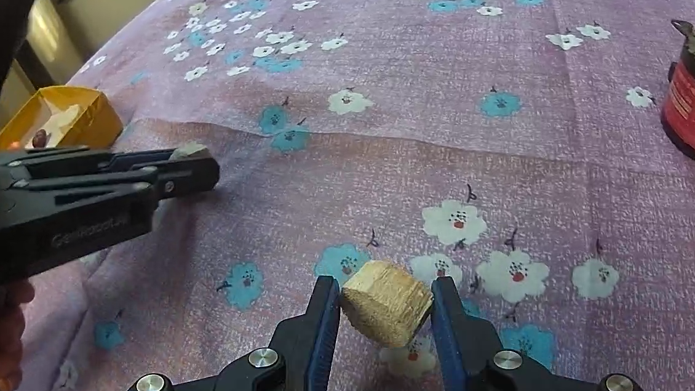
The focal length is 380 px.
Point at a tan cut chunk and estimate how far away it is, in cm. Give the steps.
Position in the image: (384, 302)
Edges: (348, 279), (419, 326)
Size in the image = √((419 − 348)² + (326 − 279)²) = 85 px
Real size ≈ 2.5 cm
Distance = focal length × real size ÷ size in the image = 380 × 2.5 ÷ 85 = 11.2 cm
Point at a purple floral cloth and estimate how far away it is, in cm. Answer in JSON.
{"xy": [467, 127], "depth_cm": 19.4}
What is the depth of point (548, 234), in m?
0.146
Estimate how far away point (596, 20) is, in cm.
24.5
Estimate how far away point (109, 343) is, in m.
0.146
